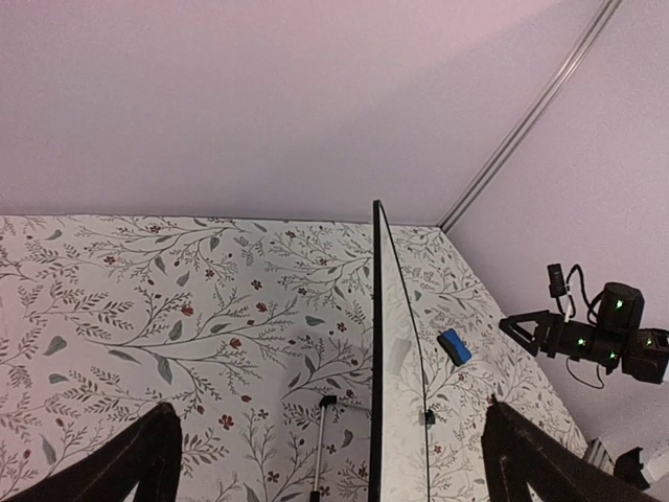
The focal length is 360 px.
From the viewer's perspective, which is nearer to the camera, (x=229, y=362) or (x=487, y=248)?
(x=229, y=362)

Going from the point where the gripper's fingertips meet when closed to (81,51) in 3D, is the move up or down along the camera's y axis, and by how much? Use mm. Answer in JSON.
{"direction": "up", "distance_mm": 267}

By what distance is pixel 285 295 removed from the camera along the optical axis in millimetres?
523

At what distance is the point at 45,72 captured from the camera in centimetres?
27.7

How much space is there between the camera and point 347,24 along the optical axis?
16.50 inches

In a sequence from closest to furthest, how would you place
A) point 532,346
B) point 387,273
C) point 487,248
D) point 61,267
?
point 387,273 < point 61,267 < point 532,346 < point 487,248

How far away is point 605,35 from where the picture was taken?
589 millimetres

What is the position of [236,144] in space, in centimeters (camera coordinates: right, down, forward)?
(-13.8, -14.8, 49.5)

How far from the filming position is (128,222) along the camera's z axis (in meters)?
0.465

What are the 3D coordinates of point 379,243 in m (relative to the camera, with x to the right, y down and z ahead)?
(0.040, -0.003, 0.291)

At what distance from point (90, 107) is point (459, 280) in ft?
2.603

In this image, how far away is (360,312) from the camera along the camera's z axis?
0.574 meters

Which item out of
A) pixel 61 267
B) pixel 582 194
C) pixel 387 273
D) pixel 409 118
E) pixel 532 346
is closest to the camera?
pixel 387 273

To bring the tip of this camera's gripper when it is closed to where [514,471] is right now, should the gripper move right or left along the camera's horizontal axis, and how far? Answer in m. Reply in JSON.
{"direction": "right", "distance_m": 0.049}

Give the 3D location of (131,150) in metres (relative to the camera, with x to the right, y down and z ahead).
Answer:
(-0.268, -0.129, 0.415)

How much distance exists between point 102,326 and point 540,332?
57.5cm

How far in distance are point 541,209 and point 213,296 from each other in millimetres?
762

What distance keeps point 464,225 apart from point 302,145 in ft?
1.925

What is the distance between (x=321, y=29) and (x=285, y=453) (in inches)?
20.54

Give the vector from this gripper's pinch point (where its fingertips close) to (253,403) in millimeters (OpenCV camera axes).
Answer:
(-90, 129, 285)

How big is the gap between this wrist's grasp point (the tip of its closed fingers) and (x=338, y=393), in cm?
37.6

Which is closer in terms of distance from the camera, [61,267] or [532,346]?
[61,267]

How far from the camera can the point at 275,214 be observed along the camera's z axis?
64.7cm

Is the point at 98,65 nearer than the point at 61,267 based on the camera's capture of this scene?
Yes

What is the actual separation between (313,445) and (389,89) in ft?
1.737

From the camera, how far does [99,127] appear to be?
0.367m

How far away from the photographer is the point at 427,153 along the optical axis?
71.4 centimetres
